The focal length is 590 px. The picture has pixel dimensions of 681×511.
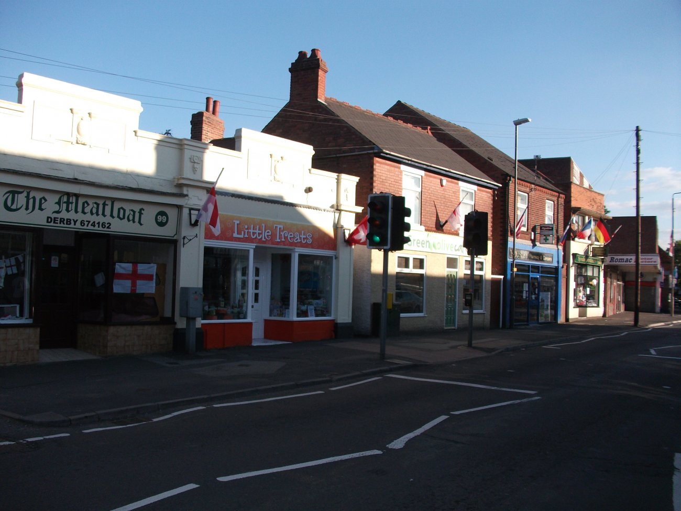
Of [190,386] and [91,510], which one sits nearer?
[91,510]

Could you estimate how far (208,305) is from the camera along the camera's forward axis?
1527 centimetres

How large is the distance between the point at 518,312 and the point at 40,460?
81.4 feet

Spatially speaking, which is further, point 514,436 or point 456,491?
point 514,436

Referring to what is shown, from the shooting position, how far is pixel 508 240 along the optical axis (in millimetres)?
26938

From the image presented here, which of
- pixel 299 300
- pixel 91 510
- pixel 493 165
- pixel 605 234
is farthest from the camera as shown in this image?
pixel 605 234

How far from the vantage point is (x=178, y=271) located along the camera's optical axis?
14.5 m

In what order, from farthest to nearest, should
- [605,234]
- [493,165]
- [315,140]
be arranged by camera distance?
[605,234] > [493,165] > [315,140]

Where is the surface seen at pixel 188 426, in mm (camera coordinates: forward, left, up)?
(7914, 2049, -2299)

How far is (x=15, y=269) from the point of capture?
1214 centimetres

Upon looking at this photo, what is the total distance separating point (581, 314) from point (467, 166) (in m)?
15.8

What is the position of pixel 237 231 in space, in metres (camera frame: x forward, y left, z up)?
(15.63, 2.74, 0.63)

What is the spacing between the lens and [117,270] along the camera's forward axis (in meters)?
13.6

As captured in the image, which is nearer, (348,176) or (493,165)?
(348,176)

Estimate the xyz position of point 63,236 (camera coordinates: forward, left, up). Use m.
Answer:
(14.09, 6.64, 0.45)

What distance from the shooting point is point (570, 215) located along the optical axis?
32.6m

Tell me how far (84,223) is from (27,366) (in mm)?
3175

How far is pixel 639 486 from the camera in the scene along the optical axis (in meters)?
5.89

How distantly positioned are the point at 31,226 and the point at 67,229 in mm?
715

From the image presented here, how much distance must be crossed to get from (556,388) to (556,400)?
133cm

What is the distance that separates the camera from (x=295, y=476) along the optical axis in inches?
231

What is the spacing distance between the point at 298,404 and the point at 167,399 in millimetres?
2076

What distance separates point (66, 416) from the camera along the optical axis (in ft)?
26.5
